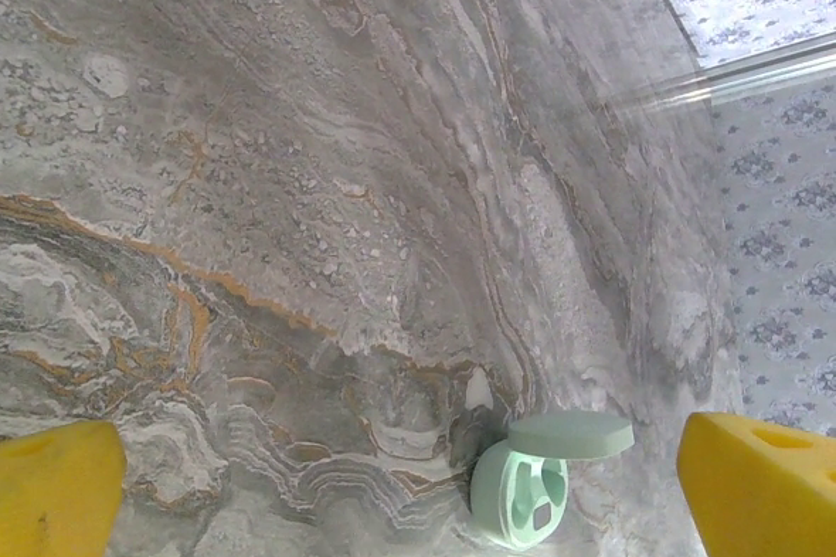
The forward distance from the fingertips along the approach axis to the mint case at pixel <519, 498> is 8.5 centimetres.
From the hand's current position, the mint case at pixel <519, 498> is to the right.
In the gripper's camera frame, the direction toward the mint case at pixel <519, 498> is down.
